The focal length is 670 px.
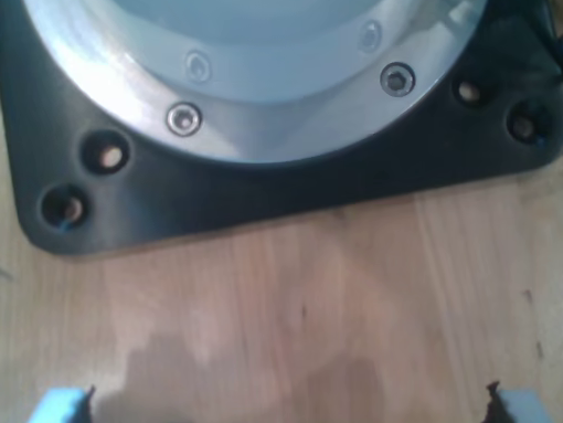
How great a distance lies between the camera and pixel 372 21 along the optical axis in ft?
0.354

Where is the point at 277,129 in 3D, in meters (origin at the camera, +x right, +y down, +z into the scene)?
(-0.001, -0.019, 0.160)

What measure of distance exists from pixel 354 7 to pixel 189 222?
0.298 ft

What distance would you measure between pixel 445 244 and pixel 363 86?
0.057 m

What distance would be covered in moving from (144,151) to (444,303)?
3.47 inches

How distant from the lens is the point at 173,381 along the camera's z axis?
0.177 m

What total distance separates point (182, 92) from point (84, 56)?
0.029 m

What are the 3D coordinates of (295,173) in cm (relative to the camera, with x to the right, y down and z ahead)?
(0.3, -0.9, 16.5)

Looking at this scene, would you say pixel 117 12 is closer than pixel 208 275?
Yes

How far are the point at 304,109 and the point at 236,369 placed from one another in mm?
72

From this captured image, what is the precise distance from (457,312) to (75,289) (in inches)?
3.99

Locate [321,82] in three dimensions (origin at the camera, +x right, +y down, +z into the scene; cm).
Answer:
(0.8, -2.5, 12.9)

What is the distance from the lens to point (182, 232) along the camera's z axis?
6.97 inches

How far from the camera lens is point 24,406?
6.94 inches

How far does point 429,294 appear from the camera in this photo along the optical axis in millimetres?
179

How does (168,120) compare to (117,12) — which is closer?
(117,12)

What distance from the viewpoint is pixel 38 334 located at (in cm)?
17.8

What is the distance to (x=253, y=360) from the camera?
177 mm

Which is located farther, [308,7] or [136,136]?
[136,136]

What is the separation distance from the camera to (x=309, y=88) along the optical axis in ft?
0.433

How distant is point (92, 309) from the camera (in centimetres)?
17.9
